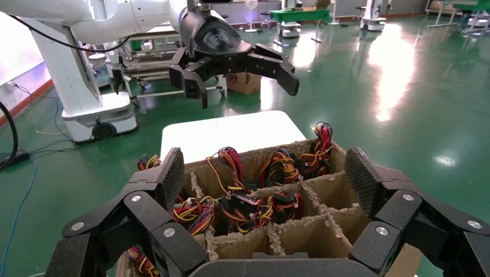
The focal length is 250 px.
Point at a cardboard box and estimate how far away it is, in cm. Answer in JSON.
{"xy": [242, 82], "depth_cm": 311.7}
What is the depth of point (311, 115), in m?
2.740
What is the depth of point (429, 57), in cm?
420.1
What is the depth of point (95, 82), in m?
2.227
